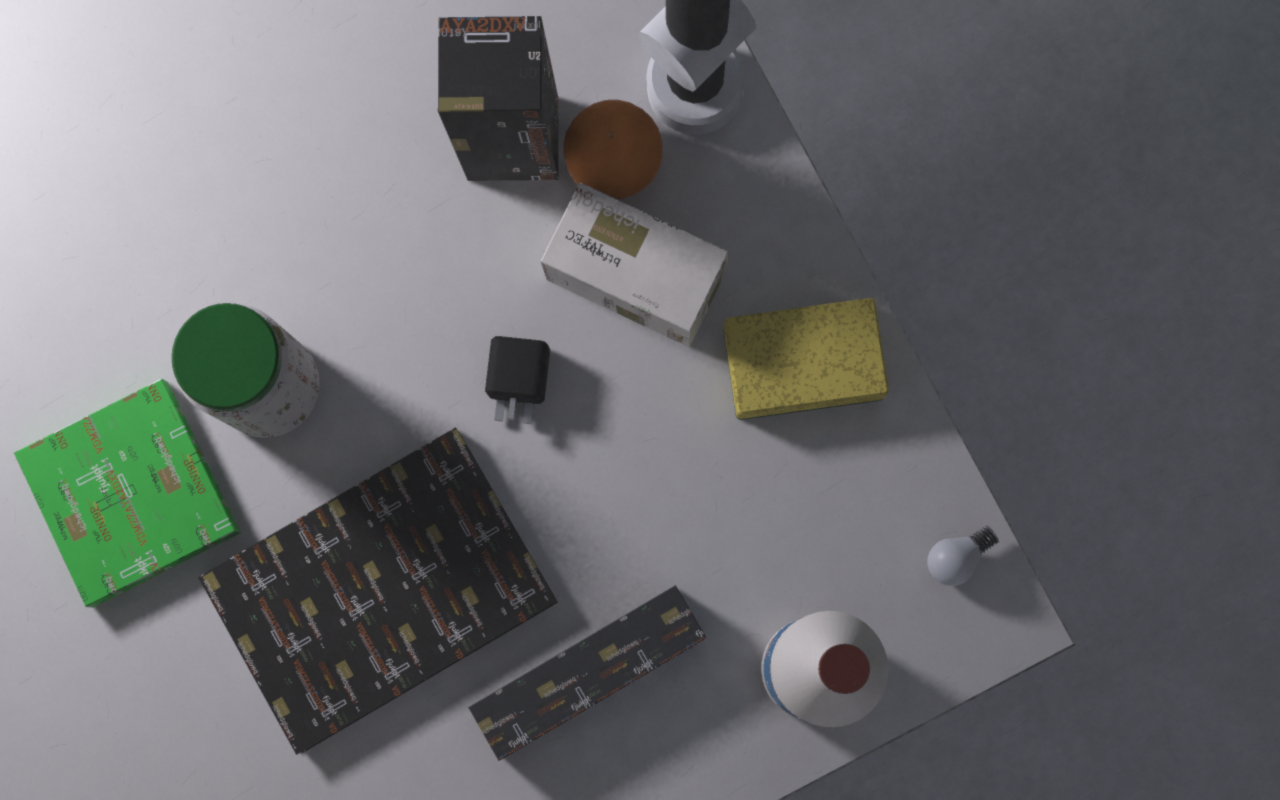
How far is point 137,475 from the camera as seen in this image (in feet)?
4.911

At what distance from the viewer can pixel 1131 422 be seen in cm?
216.3

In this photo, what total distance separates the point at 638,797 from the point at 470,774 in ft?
0.416

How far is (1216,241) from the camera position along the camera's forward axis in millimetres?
2188

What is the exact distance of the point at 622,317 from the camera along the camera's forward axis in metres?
1.527

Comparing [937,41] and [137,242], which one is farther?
[937,41]

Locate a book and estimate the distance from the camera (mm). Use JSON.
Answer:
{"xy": [377, 590], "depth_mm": 1484}

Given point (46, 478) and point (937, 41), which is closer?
point (46, 478)

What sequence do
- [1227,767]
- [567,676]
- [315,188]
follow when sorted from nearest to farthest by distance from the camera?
[567,676] → [315,188] → [1227,767]

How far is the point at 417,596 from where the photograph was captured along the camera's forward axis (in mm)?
1483

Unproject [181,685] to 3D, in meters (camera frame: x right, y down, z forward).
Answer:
(-0.346, 0.216, 1.496)

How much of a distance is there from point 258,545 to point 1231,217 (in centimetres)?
121.5

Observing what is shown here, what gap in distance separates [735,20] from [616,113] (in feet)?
0.447

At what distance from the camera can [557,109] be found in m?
1.538

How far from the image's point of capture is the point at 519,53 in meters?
1.356

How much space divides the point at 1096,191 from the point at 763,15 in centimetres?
42.1

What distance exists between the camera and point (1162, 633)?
83.92 inches

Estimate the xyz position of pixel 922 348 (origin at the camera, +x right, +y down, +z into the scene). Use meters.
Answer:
(0.311, -0.057, 2.178)
